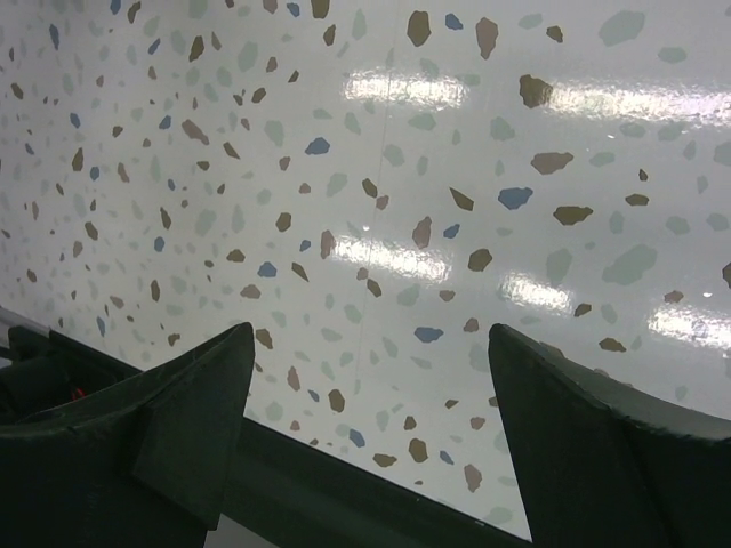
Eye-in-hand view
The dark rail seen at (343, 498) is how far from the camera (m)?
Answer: 0.355
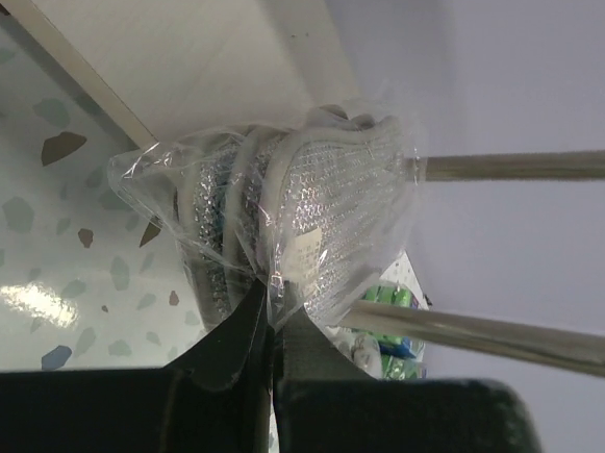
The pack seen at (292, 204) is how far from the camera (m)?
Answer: 0.146
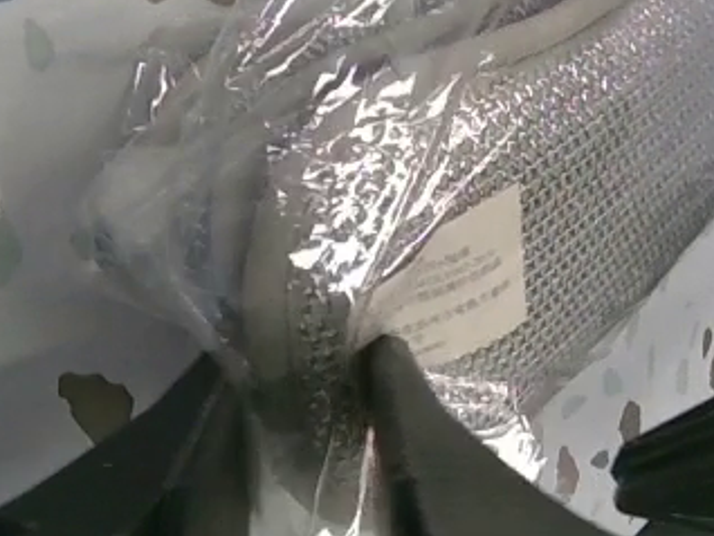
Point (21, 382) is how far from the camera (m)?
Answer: 0.153
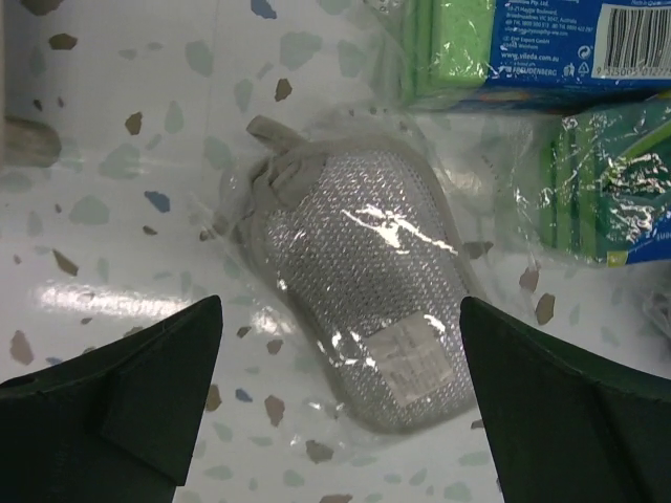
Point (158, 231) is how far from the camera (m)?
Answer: 0.231
